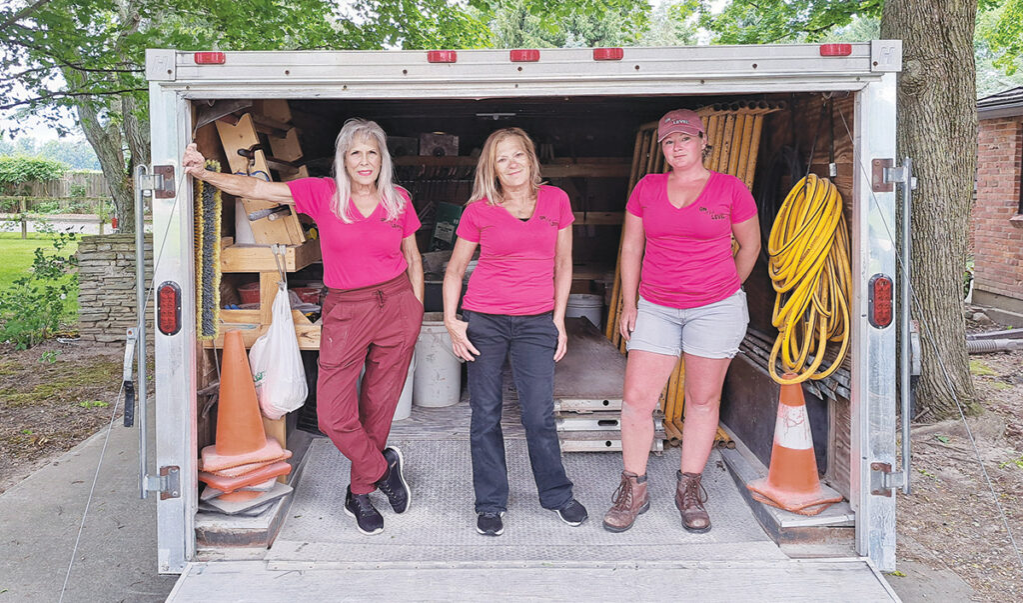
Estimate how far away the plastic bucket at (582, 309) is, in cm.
653.5
